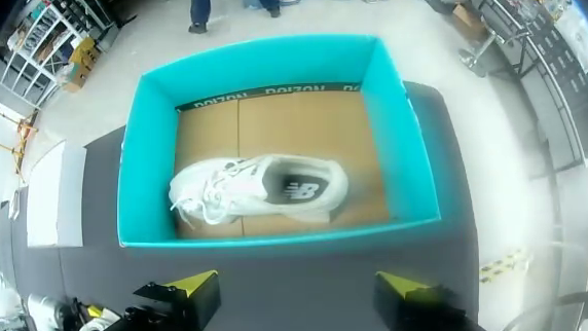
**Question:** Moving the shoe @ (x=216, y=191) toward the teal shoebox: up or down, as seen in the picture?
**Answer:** Up

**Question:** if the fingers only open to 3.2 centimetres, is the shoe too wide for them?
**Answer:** Yes

